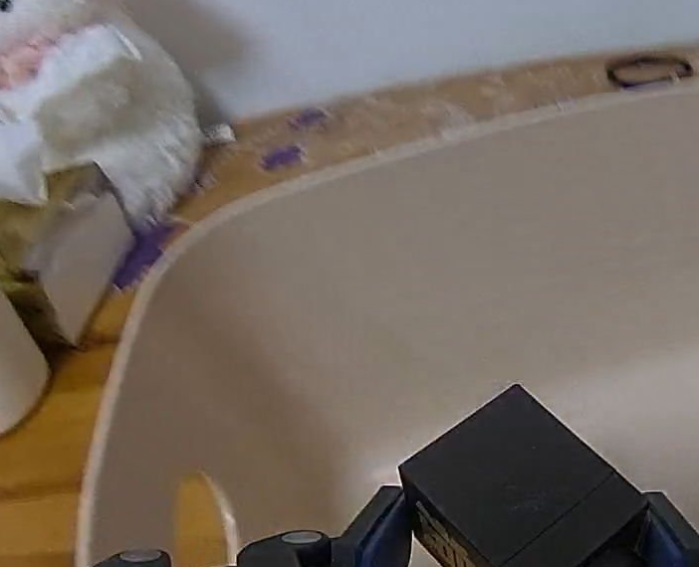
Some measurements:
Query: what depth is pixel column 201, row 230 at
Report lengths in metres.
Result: Pixel column 201, row 230 sits about 0.205 metres away.
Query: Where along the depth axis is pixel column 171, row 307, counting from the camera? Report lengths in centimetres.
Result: It's 19.5 centimetres away.
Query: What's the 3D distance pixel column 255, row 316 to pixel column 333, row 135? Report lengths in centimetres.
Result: It's about 30.2 centimetres.
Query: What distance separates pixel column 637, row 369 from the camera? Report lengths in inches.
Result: That's 10.2 inches.
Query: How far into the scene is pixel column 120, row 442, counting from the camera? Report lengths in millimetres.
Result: It's about 155 millimetres away.
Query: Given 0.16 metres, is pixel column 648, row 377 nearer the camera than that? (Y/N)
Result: N
